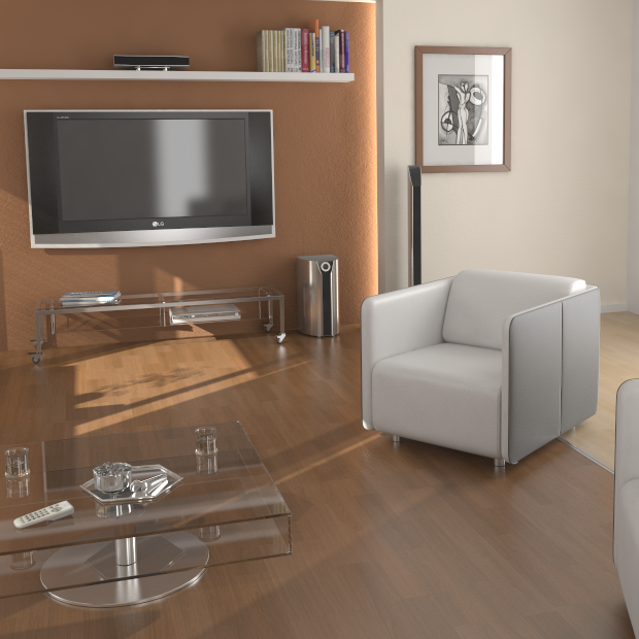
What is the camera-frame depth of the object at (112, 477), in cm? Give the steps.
Edge pixels: (93, 477), (130, 477)
Actual span parallel to the image plane ≈ 11.4 cm
Span in the image = 130 − 93 = 37 px
Focal length ≈ 910 px
Depth = focal length × actual span / span in the image = 910 × 11.4 / 37 = 280.4 cm
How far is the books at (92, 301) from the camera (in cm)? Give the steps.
Edge pixels: (60, 301), (119, 301)
Actual span parallel to the image plane ≈ 37.9 cm
Span in the image = 119 − 60 = 59 px
Depth = focal length × actual span / span in the image = 910 × 37.9 / 59 = 584.6 cm
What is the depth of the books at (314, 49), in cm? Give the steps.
Edge pixels: (314, 19), (315, 71)
Actual span parallel to the image plane ≈ 35.7 cm
Span in the image = √((315 − 314)² + (71 − 19)²) = 52 px
Depth = focal length × actual span / span in the image = 910 × 35.7 / 52 = 624.8 cm
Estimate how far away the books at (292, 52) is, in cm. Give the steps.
Edge pixels: (291, 27), (292, 72)
Actual span parallel to the image plane ≈ 30.3 cm
Span in the image = √((292 − 291)² + (72 − 27)²) = 45 px
Depth = focal length × actual span / span in the image = 910 × 30.3 / 45 = 612.7 cm
